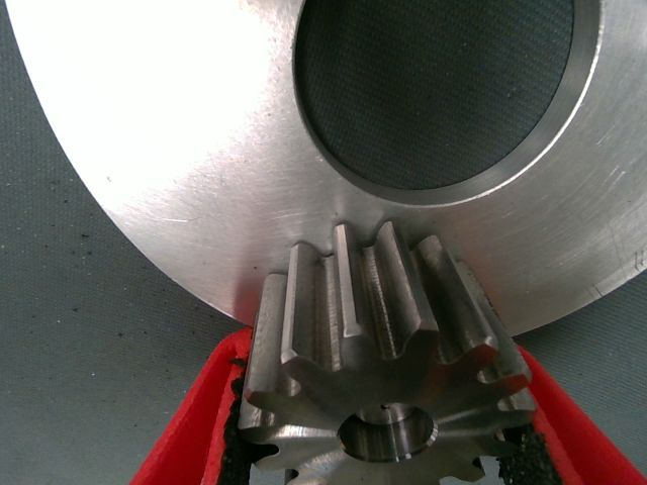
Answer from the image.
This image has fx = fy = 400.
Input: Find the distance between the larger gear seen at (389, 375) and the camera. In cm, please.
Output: 6.0 cm
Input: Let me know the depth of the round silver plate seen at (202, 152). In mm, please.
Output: 68 mm
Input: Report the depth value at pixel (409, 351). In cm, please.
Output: 5.8 cm
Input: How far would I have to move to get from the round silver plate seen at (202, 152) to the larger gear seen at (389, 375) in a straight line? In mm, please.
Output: 48 mm
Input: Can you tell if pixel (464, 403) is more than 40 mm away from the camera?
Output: yes
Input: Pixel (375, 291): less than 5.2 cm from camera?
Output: no
